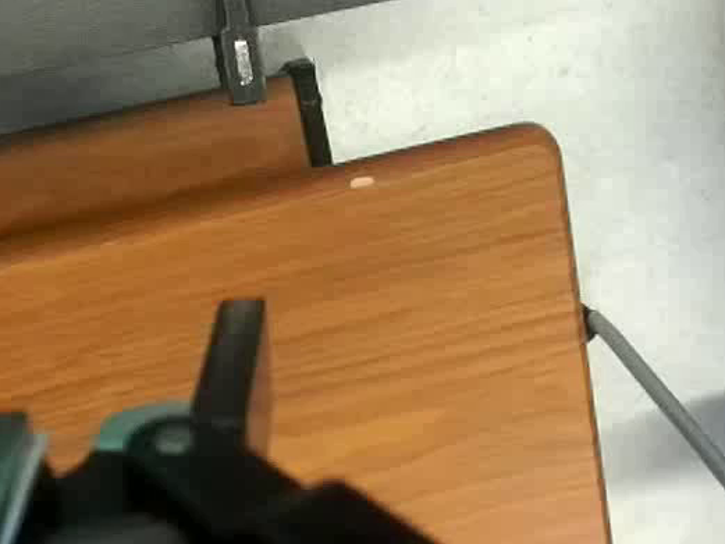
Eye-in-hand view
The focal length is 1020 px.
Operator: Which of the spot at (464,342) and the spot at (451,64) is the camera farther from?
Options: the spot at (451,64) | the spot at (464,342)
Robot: the spot at (451,64)
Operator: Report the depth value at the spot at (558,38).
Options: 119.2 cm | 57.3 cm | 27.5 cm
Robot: 119.2 cm
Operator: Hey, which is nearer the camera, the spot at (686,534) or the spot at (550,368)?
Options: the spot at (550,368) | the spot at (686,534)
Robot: the spot at (550,368)
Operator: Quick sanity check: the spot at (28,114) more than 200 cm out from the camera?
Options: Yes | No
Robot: No
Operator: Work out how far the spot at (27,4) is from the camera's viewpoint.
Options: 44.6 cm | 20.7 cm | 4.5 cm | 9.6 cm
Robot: 44.6 cm
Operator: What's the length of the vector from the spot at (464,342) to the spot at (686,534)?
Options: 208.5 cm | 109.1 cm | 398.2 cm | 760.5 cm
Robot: 109.1 cm
